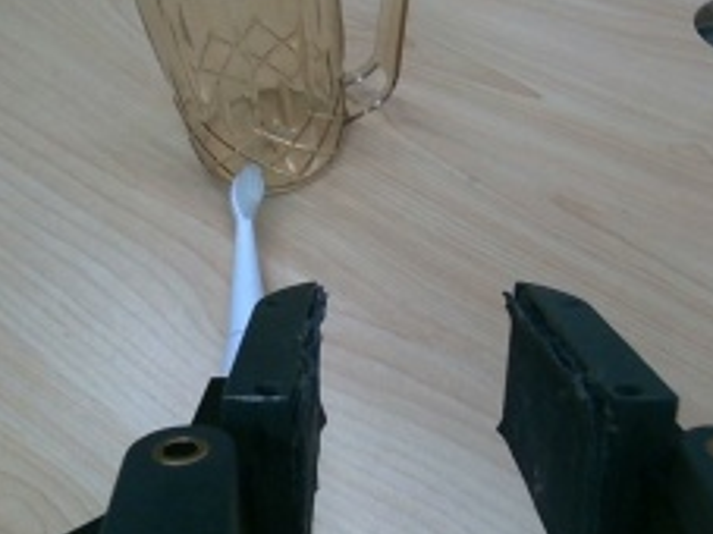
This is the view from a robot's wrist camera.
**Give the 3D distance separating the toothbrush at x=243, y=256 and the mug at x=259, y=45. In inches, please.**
3.3 in.

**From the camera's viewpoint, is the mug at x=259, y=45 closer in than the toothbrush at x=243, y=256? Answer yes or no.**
Yes.

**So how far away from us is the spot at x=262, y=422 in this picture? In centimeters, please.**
7.3 cm.

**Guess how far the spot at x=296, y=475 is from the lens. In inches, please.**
3.0 in.

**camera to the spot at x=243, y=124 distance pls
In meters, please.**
0.273 m.

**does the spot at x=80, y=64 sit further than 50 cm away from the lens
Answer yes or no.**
No.

